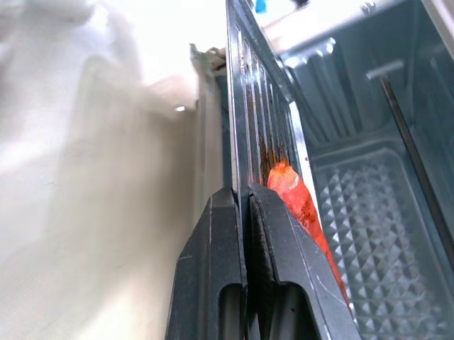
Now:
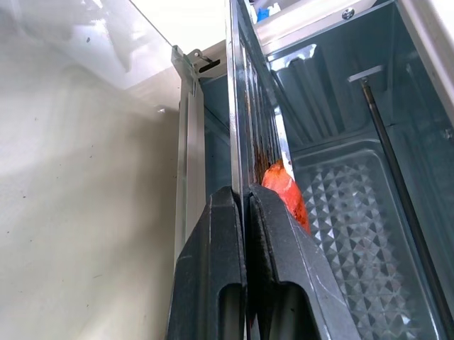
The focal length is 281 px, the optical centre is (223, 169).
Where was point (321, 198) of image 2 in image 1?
[339, 199]
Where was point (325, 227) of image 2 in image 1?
[343, 229]
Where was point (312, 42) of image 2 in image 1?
[330, 37]
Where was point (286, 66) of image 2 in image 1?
[304, 61]
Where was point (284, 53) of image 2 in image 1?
[299, 49]
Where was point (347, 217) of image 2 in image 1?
[366, 218]
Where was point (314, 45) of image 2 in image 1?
[333, 41]
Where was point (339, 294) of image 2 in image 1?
on the gripper
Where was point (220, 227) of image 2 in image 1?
on the gripper
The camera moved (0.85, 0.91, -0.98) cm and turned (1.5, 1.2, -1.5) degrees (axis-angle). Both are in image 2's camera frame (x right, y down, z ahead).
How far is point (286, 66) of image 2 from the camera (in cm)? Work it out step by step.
Match in image 1: (304, 61)
Lens distortion: small
Without the rotation = (304, 61) rotated by (-1.5, -1.2, 1.5) degrees = (300, 72)
Shift in x = 300 - 286 = 14 px
Pixels from centre = 300 - 223 = 77 px
Depth = (focal length × move right - pixels from centre × move ahead) / shift = (281 × 0.85 - 77 × (-0.98)) / 14 = (238.85 - (-75.46)) / 14 = 314.31 / 14 = 22.5 cm
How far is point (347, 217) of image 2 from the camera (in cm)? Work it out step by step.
Match in image 1: (366, 218)
Lens distortion: small
Without the rotation = (366, 218) rotated by (-1.5, -1.2, 1.5) degrees = (358, 229)
Shift in y = 229 - 217 = 12 px
Pixels from centre = 229 - 169 = 60 px
Depth = (focal length × move down - pixels from centre × move ahead) / shift = (281 × 0.91 - 60 × (-0.98)) / 12 = (255.71 - (-58.8)) / 12 = 314.51 / 12 = 26.2 cm
